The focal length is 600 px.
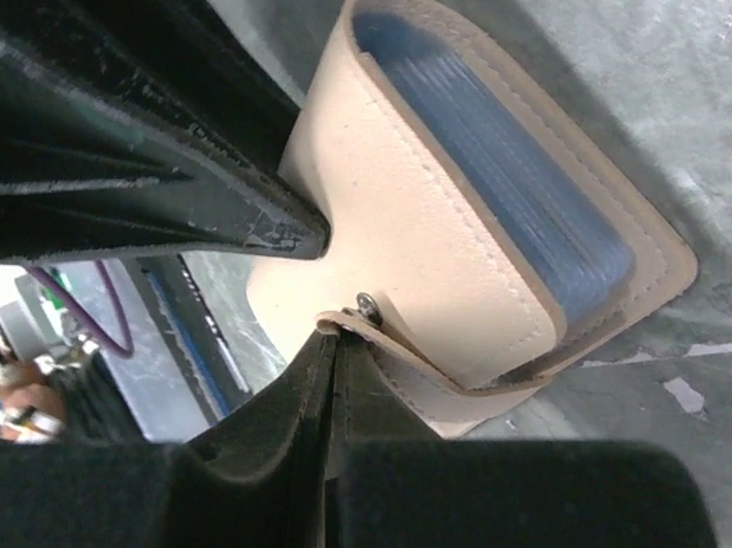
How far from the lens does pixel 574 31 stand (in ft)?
0.327

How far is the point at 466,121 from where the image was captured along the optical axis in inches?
4.34

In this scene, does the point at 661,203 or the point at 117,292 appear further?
the point at 117,292

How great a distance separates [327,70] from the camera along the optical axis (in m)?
0.113

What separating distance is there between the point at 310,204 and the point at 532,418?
7.7 cm

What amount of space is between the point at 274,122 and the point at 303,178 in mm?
15

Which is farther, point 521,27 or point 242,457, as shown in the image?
point 521,27

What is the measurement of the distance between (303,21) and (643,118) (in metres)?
0.095

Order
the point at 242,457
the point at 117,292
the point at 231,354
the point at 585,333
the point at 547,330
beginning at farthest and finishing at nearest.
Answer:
the point at 117,292, the point at 231,354, the point at 585,333, the point at 547,330, the point at 242,457

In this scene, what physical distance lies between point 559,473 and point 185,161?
0.107 metres

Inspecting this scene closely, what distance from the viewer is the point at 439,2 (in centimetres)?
11.9

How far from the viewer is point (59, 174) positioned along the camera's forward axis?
0.120 metres

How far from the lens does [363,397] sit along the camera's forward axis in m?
0.096

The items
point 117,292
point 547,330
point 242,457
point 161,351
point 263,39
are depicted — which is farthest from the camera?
point 117,292

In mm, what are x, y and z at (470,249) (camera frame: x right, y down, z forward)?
(17, -4, 101)

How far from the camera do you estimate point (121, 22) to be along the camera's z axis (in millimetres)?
117

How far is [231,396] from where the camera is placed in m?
0.375

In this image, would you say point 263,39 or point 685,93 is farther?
point 263,39

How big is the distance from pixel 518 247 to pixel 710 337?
3.7cm

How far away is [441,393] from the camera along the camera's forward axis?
5.05 inches

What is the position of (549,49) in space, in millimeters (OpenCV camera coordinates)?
(32, -39, 105)

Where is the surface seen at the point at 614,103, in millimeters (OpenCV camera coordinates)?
(41, -28, 100)

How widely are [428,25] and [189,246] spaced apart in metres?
0.072
